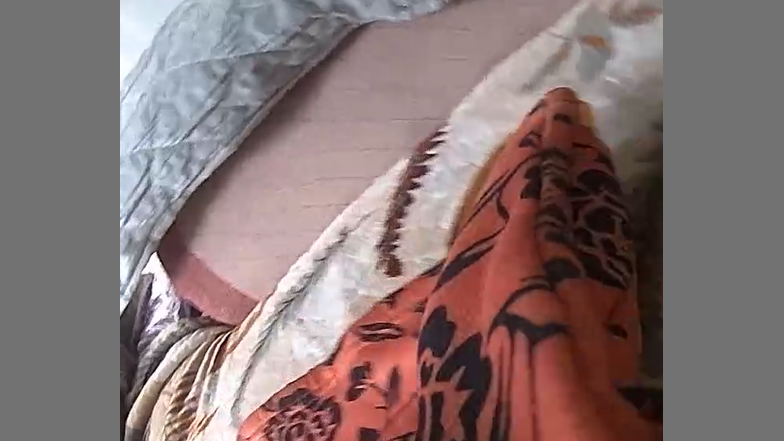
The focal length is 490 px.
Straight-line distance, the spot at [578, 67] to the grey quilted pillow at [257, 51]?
29.8 cm
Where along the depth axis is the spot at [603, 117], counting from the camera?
26.4 cm
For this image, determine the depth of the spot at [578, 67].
32.1 cm
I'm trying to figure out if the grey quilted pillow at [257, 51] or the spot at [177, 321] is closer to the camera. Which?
the grey quilted pillow at [257, 51]
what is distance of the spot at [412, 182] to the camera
41.0 cm
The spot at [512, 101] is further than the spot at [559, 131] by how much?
21.6 cm
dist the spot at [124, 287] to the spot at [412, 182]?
39.8 cm
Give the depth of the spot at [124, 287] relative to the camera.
54.9 cm
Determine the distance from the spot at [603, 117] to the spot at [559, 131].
13.8 cm
